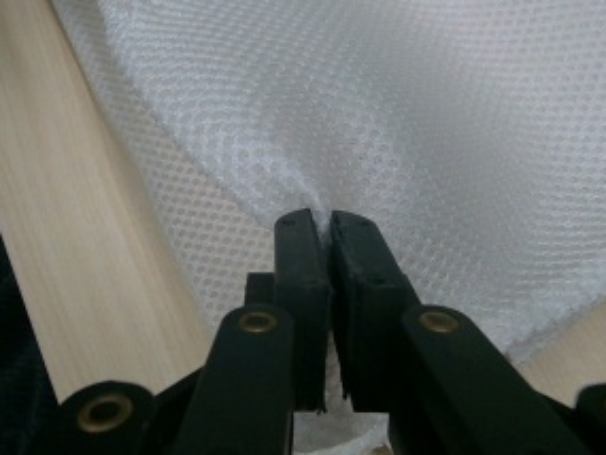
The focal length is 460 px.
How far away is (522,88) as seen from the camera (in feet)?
0.59

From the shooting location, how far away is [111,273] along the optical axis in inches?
6.69

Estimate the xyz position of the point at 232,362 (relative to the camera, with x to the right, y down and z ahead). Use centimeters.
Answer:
(-0.9, 1.8, 6.1)

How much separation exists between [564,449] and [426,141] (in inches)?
4.91

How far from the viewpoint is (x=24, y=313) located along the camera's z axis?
18.7 cm

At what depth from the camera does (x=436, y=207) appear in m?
0.15

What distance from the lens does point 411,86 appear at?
0.17 m

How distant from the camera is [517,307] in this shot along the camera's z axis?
145mm

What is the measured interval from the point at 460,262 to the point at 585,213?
0.05 meters

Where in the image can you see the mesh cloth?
[473,105]

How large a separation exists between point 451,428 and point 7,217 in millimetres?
182

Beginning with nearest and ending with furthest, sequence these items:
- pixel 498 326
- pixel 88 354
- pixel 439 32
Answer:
pixel 498 326, pixel 88 354, pixel 439 32

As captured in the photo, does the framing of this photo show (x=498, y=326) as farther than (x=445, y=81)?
No

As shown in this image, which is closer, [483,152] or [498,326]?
[498,326]

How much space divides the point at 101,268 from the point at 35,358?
50 millimetres

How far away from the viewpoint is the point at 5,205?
17.6 centimetres

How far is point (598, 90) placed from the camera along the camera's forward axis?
0.571 ft

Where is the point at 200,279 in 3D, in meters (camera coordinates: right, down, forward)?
(-0.033, 0.017, 0.148)
